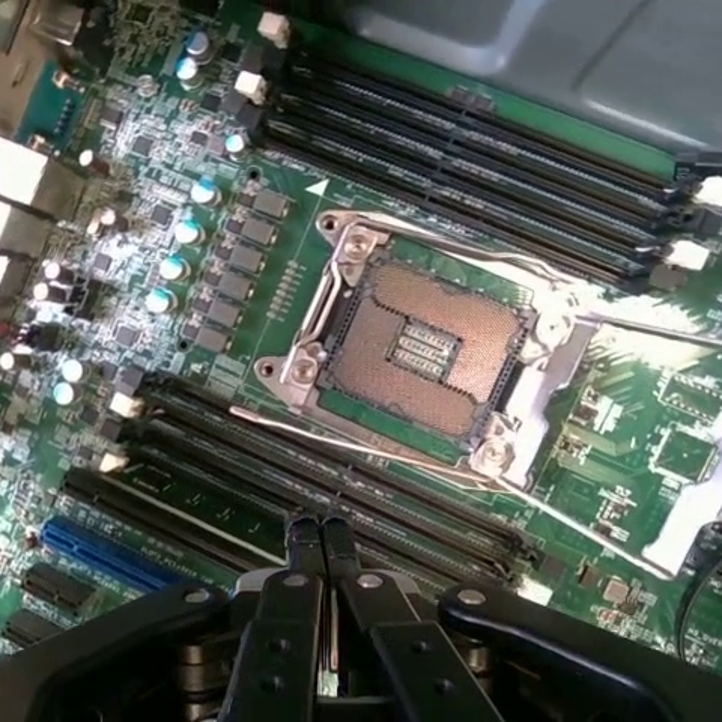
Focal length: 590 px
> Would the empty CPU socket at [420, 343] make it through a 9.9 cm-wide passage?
yes
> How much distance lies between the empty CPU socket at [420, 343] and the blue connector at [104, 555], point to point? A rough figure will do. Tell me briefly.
Somewhere around 14 cm.
